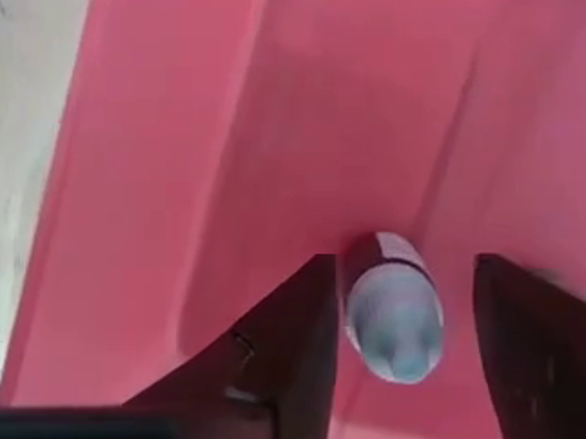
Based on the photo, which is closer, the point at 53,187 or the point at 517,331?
the point at 517,331

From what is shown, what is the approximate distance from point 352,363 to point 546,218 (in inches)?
2.28

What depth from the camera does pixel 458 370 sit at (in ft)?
0.468

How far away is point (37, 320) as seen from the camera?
14.4cm

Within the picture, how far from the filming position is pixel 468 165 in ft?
0.432

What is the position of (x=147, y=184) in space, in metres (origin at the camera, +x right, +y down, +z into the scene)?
(-0.032, -0.008, 0.136)

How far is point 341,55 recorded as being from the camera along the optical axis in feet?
0.419

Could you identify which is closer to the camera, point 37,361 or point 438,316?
point 438,316

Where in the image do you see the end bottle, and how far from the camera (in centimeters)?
(389, 307), 10.8 centimeters

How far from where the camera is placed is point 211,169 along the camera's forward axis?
0.134 metres

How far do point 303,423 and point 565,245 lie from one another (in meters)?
0.090

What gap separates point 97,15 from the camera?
0.421 ft

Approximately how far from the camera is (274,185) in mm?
135

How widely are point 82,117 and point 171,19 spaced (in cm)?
2.9

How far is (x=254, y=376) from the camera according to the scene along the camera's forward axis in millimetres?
66

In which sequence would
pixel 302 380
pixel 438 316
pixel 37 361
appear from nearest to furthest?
pixel 302 380 < pixel 438 316 < pixel 37 361

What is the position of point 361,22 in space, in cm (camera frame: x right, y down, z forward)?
(1.5, -4.3, 12.6)

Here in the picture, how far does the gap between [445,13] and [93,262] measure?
0.097m
